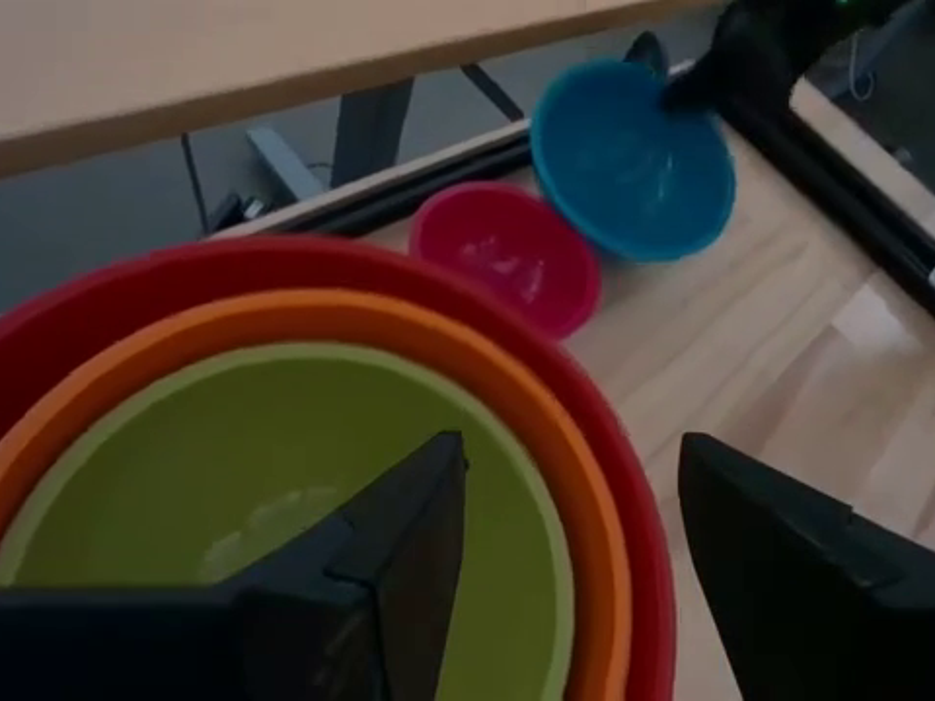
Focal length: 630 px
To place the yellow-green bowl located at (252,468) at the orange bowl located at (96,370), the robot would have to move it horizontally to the left in the image.
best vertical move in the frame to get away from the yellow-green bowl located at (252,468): up
